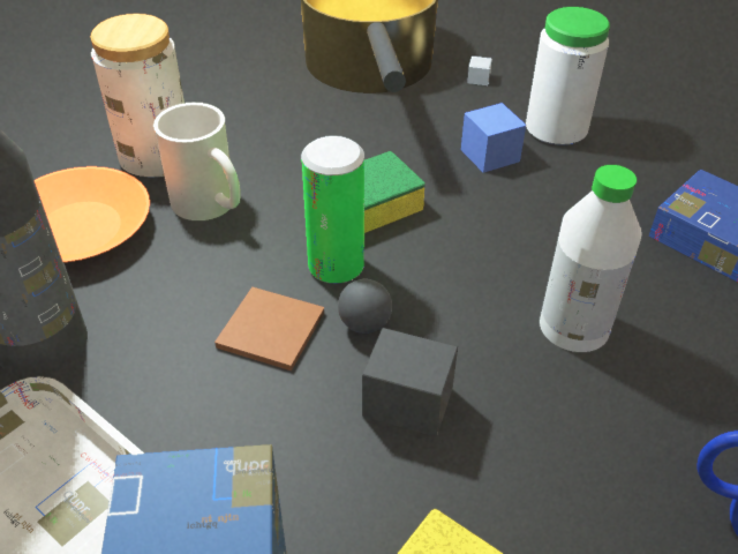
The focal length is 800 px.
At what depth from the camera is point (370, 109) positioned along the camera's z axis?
0.965 metres

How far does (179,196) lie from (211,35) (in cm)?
38.8

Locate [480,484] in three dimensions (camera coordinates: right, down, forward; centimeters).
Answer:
(8.3, 15.5, 60.0)

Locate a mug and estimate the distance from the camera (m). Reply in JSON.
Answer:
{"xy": [196, 161], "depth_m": 0.764}

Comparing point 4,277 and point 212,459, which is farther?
point 4,277

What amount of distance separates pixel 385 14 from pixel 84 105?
1.353 feet

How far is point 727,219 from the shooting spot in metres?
0.763

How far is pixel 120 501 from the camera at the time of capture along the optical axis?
34.3cm

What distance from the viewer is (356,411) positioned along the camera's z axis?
0.647 metres

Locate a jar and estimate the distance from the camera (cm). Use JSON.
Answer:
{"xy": [567, 75], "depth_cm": 84.7}

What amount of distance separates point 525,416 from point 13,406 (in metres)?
0.411

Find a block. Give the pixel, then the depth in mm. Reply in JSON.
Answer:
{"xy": [479, 70], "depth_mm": 992}

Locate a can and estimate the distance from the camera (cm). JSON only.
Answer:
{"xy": [334, 208], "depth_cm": 68.3}

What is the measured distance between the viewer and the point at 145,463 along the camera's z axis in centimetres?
35.7

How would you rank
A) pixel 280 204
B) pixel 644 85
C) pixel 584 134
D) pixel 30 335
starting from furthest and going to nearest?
pixel 644 85 > pixel 584 134 > pixel 280 204 > pixel 30 335

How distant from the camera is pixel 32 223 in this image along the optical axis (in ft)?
1.925

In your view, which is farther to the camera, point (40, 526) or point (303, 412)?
point (303, 412)

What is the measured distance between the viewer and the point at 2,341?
63.8cm

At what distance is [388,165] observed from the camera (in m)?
0.825

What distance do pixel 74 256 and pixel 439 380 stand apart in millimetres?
382

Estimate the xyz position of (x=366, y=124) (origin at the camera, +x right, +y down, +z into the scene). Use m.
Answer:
(-0.003, -0.180, 0.942)
